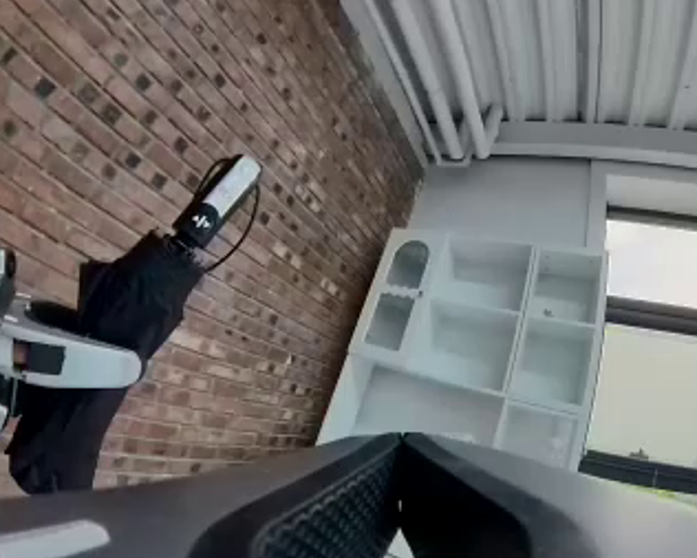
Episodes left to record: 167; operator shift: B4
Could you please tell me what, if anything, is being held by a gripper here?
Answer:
The gripper at the left edge appears to be holding a folded black umbrella, while the dark one at the bottom looks empty.
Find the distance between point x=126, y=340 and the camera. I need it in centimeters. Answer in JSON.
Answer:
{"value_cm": 23}
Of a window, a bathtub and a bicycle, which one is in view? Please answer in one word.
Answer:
Window
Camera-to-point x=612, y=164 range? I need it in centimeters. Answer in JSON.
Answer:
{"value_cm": 147}
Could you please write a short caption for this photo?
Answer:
A folded black umbrella is held up in front of a brick wall, with white shelving nearby.
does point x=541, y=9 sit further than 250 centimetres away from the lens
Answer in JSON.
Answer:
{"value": false}
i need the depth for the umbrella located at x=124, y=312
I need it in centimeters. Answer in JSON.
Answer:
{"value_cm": 23}
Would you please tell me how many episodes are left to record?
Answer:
There are 167 episodes left to record.
